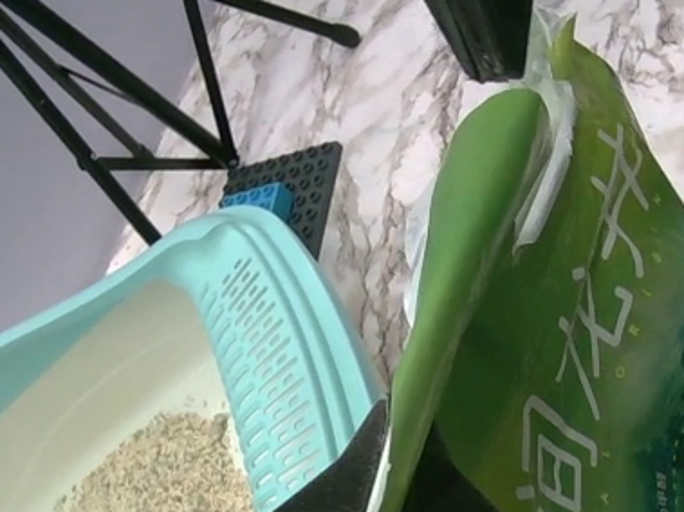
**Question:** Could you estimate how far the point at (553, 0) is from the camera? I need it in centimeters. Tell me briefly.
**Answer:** Close to 54.3 centimetres.

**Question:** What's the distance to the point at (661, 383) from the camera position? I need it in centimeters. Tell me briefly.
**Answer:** Somewhere near 20.9 centimetres.

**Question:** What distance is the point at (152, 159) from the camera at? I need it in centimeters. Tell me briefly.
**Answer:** 61.8 centimetres or so.

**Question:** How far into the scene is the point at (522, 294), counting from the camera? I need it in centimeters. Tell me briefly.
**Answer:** Somewhere near 16.8 centimetres.

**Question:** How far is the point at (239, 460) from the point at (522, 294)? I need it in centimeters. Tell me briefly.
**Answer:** Straight line: 39.4 centimetres.

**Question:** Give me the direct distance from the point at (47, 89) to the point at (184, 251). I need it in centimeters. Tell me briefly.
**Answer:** 34.4 centimetres or so.

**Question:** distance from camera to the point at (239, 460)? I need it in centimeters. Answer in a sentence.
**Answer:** It's about 51.6 centimetres away.

